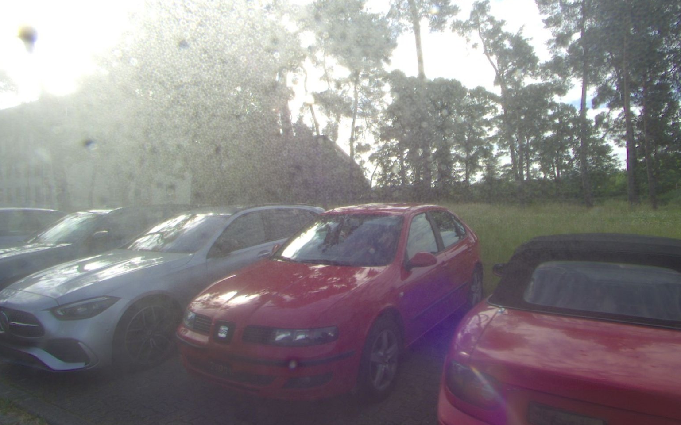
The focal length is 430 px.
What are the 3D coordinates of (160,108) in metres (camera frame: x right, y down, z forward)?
(-4.61, -2.58, 11.31)

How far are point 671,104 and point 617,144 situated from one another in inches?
371

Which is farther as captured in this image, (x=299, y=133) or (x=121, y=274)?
(x=299, y=133)

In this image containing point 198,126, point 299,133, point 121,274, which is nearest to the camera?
point 121,274

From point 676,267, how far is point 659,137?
50.2 m

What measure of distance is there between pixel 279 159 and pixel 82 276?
1006 cm

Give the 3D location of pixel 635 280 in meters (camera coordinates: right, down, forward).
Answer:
(2.25, 0.50, 3.24)

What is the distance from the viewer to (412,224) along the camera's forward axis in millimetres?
4341

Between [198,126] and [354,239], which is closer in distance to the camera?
[354,239]

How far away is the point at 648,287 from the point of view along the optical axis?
325 cm

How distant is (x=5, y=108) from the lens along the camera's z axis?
985 inches

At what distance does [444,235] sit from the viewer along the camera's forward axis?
4.73 m

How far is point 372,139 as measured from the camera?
58497 millimetres

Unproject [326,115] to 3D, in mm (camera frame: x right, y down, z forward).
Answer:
(-410, -2848, 13218)

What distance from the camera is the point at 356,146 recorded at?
57.2m

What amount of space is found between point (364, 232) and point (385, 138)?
54.0 metres

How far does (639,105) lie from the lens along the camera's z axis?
45058 millimetres

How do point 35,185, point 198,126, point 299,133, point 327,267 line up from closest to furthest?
1. point 327,267
2. point 299,133
3. point 198,126
4. point 35,185

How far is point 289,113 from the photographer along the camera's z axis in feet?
43.6

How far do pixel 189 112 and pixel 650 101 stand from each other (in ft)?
132

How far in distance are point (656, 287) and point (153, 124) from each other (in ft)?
35.7

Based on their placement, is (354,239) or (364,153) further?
(364,153)

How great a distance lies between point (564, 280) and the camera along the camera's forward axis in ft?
11.8
